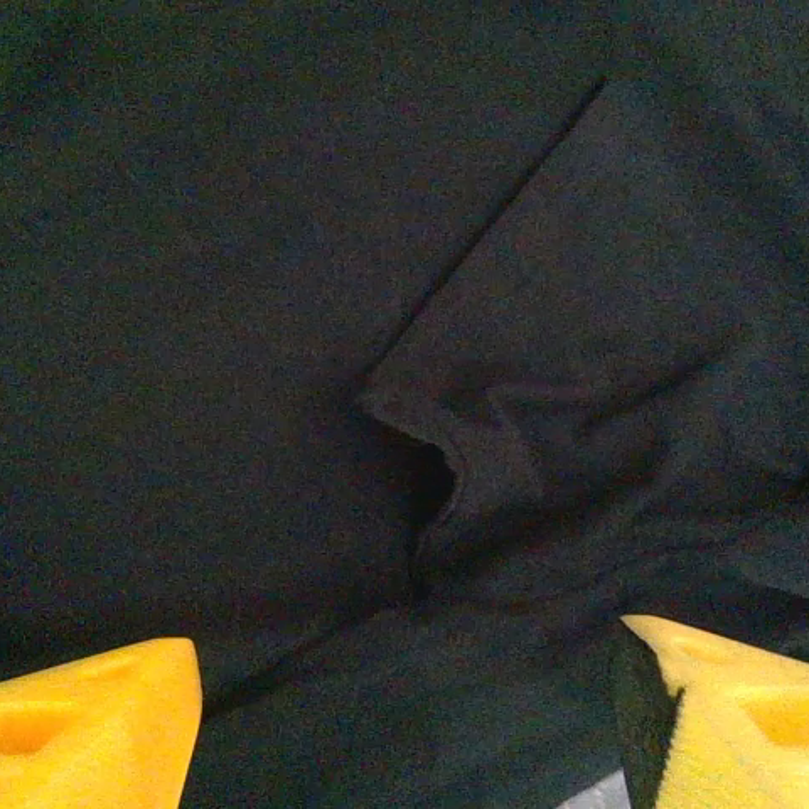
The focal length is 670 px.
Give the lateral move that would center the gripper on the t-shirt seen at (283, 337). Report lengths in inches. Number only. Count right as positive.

-1.4

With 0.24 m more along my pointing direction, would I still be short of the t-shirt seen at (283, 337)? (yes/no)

no

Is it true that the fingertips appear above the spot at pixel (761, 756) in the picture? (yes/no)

yes

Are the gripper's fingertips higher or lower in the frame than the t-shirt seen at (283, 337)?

lower

